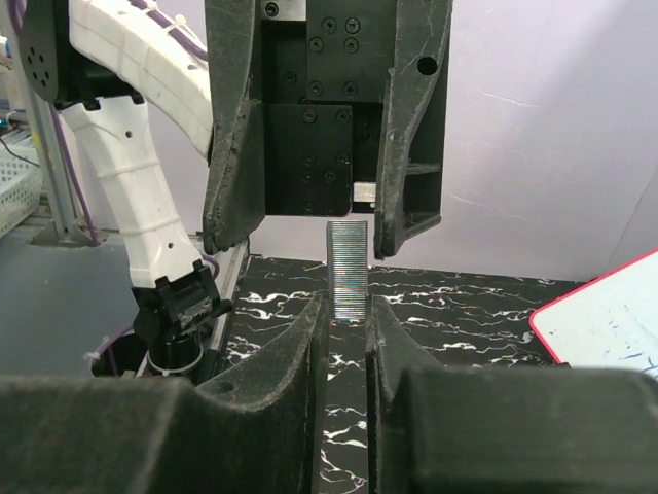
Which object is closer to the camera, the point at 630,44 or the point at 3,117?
the point at 630,44

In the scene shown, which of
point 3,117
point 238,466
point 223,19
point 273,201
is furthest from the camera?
point 3,117

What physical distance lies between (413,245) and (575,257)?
1.133 ft

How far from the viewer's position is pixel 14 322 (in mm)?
637

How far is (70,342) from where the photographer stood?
613 millimetres

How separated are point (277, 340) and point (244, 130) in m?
0.086

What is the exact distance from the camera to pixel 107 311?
669 millimetres

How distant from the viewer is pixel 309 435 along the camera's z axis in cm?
9.0

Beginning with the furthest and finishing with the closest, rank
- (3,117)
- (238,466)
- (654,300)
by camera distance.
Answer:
(3,117) > (654,300) > (238,466)

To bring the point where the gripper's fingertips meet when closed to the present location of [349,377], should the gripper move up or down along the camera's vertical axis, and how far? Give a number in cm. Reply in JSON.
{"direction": "down", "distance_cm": 15.7}

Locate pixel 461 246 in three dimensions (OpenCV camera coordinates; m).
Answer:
(0.263, -0.001, 0.866)

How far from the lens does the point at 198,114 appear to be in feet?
1.120

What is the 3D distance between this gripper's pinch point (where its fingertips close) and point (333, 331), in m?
0.540

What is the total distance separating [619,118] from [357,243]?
798 mm

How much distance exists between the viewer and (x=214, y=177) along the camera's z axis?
14.7 cm

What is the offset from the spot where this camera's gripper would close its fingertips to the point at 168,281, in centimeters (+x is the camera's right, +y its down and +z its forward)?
(-17.8, 1.8, 34.8)

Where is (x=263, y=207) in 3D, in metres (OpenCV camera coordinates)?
(-0.026, -0.016, 0.188)

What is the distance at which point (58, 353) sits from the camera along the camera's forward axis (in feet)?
1.955

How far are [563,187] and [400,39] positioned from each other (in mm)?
750

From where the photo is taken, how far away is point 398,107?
15.9 cm

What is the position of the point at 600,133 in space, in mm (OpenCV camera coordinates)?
(479, -201, 741)

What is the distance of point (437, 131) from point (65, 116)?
0.407 m

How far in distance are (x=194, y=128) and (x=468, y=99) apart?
0.519m

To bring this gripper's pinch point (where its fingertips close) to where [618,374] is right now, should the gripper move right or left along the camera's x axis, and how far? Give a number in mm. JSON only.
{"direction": "right", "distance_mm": 16}

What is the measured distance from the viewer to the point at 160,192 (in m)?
0.492

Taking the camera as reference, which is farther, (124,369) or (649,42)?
(649,42)

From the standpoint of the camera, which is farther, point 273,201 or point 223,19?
point 273,201
